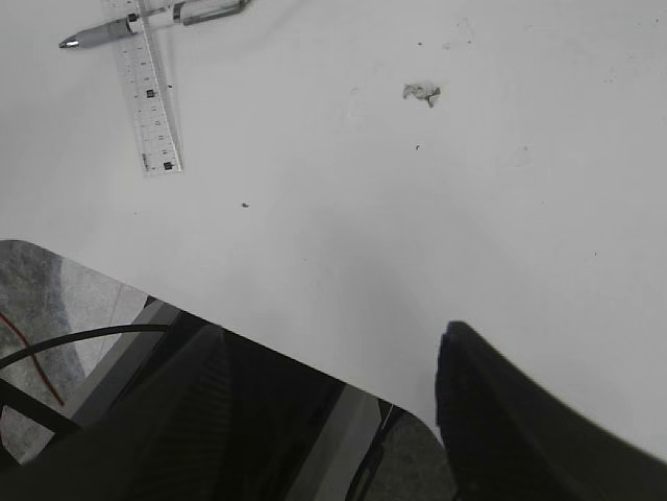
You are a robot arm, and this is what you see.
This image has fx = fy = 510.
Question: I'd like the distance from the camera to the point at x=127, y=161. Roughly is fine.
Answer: approximately 0.37 m

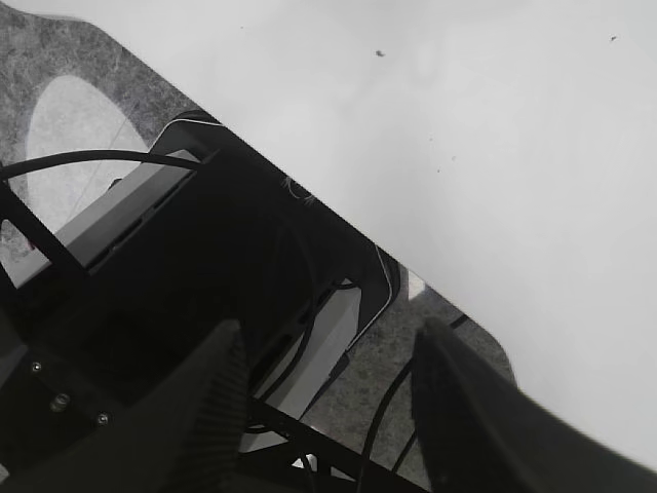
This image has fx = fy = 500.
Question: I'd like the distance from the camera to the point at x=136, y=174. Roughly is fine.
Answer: approximately 0.85 m

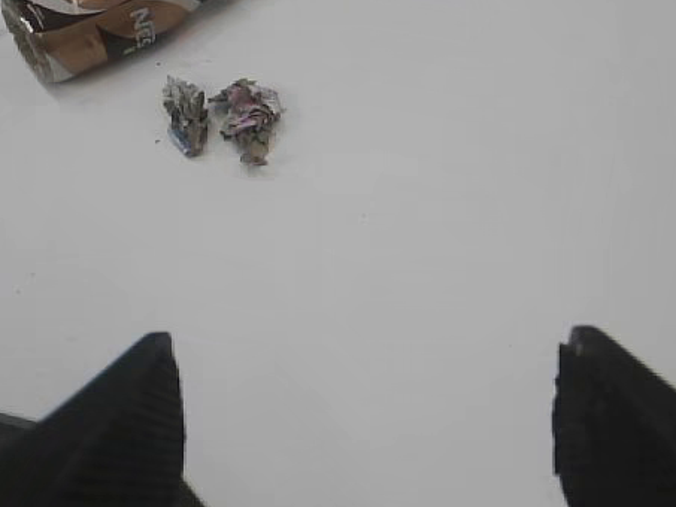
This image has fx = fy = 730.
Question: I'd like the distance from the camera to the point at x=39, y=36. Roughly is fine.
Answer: approximately 0.41 m

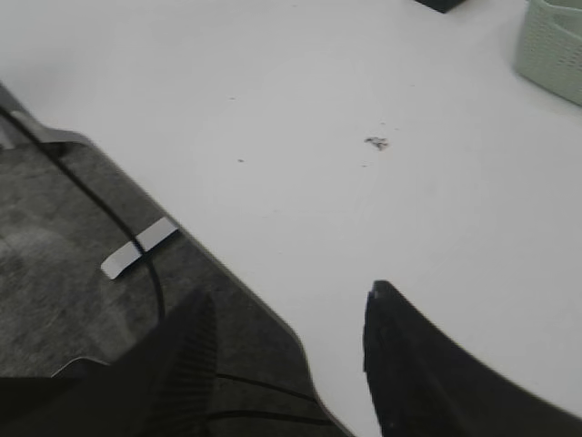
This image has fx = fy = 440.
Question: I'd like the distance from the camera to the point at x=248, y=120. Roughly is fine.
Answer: approximately 0.49 m

